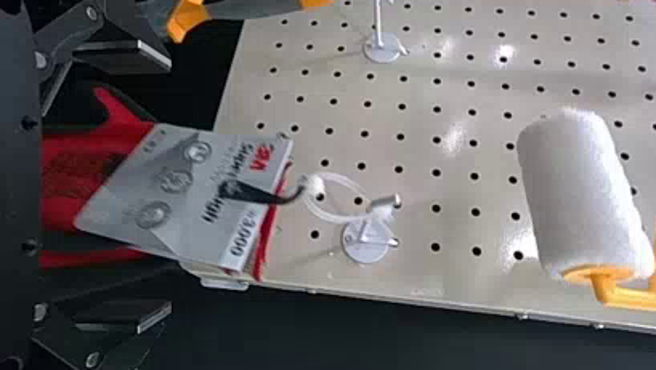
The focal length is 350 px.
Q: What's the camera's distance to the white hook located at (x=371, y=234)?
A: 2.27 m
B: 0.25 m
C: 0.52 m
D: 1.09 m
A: B
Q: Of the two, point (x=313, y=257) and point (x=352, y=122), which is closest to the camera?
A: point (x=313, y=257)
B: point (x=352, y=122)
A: A
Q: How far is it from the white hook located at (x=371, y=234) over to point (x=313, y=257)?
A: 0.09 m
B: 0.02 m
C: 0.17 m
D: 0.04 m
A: D
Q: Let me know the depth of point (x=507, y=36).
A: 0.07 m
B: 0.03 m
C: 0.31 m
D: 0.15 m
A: C
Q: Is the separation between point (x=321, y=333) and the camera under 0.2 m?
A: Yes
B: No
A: B
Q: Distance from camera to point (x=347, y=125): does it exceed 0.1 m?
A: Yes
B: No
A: A
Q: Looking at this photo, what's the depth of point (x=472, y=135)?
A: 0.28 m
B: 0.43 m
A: A
